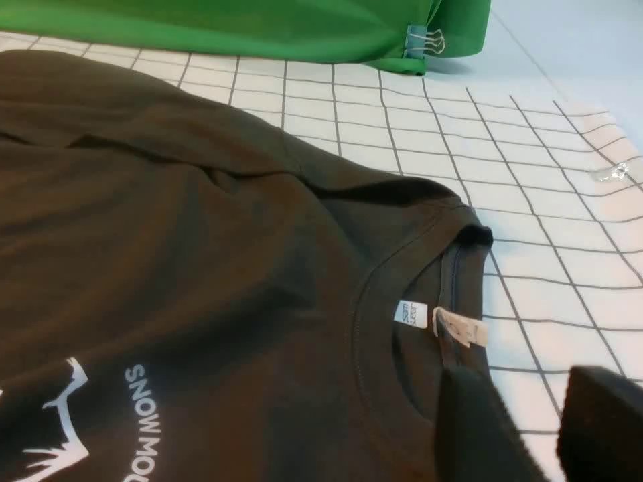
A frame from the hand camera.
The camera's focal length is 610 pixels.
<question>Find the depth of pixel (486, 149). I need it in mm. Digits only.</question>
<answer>528</answer>
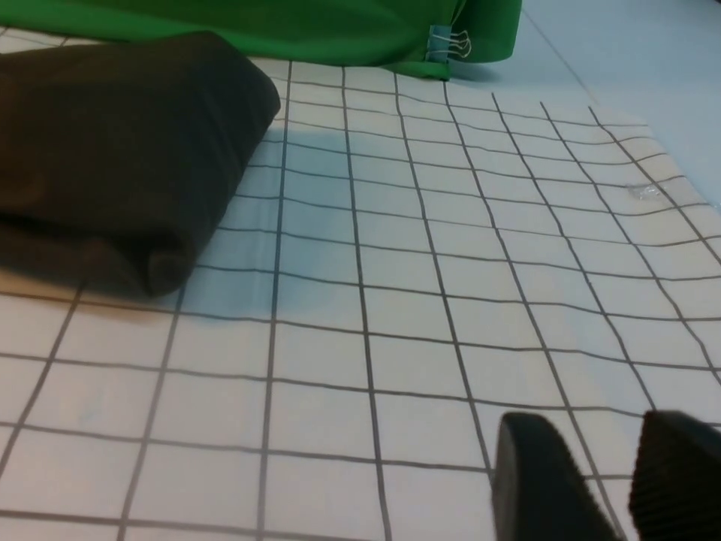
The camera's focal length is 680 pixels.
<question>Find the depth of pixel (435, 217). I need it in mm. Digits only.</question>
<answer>443</answer>
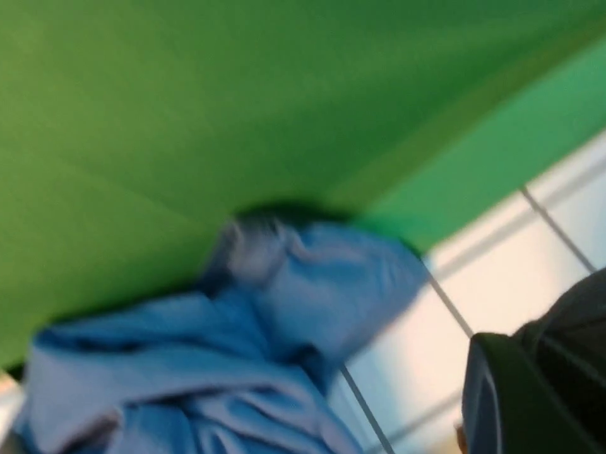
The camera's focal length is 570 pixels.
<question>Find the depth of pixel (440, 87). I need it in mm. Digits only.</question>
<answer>209</answer>
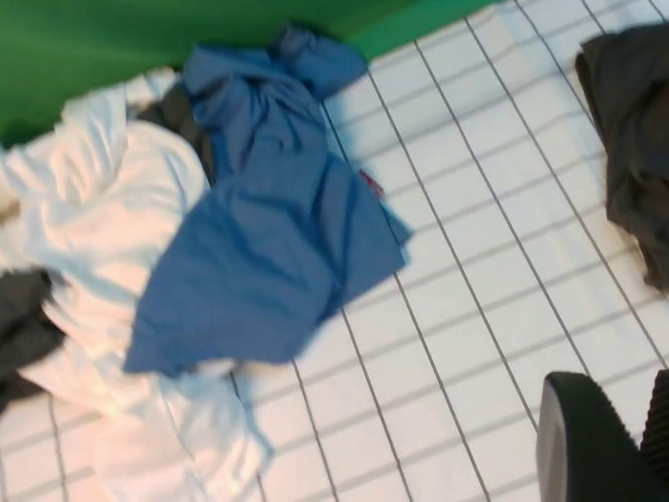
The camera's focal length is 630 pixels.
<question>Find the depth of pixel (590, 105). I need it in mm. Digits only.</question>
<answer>498</answer>
